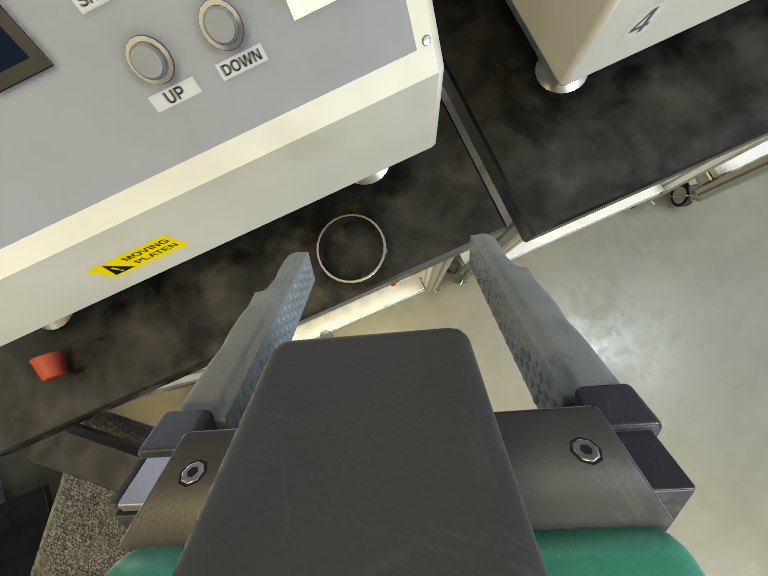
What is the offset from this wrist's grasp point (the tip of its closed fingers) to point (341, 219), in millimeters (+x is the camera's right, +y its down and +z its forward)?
(-51, -62, 201)

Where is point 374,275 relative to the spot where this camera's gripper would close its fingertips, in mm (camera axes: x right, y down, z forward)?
(-13, 2, 194)

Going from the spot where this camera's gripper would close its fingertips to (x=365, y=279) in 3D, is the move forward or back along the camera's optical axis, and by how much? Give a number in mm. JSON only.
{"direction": "forward", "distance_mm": 186}

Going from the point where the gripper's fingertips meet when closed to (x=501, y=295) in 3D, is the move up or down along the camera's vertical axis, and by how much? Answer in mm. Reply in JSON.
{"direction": "down", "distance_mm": 18}

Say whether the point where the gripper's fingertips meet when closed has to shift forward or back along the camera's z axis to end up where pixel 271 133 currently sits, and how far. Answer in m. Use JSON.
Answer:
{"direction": "forward", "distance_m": 0.041}

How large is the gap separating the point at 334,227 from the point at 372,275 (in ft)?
0.250

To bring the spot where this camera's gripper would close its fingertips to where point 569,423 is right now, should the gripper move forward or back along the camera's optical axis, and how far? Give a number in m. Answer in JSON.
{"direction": "back", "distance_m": 0.110}

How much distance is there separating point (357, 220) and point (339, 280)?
76 millimetres

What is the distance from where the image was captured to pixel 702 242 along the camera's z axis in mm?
1055

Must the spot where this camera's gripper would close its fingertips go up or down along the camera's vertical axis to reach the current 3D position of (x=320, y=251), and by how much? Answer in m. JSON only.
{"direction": "up", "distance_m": 0.026}

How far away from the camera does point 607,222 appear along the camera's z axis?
1.091m

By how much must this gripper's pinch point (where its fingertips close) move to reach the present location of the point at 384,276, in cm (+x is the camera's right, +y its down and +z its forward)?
(-0.2, 0.2, 20.4)

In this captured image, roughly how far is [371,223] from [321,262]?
0.071 m

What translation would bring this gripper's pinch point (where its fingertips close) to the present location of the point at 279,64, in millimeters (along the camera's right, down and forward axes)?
(-63, -113, 20)

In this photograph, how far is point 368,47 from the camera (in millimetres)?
193

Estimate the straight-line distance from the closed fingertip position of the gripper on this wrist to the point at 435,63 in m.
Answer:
0.136

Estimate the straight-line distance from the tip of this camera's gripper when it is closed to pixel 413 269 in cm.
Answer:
20.6

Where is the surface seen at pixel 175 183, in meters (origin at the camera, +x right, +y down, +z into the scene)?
(-0.137, -0.069, 0.214)

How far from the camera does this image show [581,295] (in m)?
1.073

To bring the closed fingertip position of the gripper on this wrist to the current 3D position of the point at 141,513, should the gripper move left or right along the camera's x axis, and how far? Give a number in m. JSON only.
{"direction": "left", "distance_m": 0.042}
